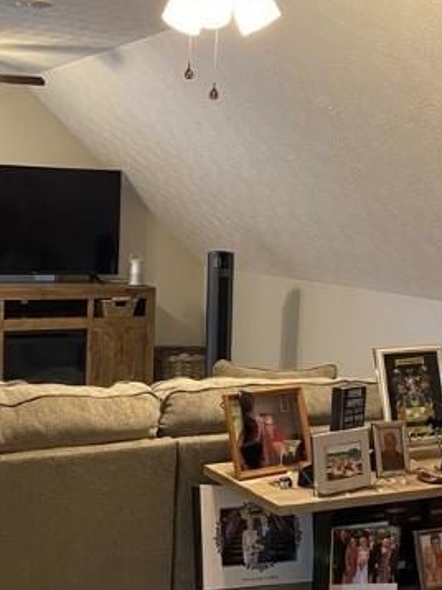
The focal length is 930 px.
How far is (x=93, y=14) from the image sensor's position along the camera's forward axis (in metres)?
4.41

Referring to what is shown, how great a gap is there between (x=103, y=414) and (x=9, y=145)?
464cm

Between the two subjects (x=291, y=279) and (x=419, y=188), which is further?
(x=291, y=279)

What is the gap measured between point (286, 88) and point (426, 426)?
229 centimetres

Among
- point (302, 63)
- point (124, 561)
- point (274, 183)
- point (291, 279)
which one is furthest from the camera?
point (291, 279)

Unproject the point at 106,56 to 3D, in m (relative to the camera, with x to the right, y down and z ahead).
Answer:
(-0.67, -1.39, 5.43)

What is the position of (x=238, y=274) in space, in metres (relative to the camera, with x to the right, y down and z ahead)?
(0.12, -0.15, 6.95)

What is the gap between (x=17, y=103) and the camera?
6820mm

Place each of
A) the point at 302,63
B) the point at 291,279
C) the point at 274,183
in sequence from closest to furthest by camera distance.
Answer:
the point at 302,63 → the point at 274,183 → the point at 291,279

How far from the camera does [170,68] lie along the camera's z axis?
16.7 feet

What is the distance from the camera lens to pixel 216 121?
529 centimetres

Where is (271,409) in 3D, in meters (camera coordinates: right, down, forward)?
(0.14, 0.32, 2.59)

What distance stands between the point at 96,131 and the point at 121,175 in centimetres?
52

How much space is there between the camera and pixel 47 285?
660 cm

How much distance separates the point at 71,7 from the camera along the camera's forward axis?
4.28 m

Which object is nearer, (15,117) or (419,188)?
(419,188)

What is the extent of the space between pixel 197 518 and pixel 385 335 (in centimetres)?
320

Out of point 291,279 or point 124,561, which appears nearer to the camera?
point 124,561

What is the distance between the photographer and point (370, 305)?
5708mm

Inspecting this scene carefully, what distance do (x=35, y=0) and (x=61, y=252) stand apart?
2892mm

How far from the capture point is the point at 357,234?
5.26 meters

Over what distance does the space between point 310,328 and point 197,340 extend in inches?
63.8

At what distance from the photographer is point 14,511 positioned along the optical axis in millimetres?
2420
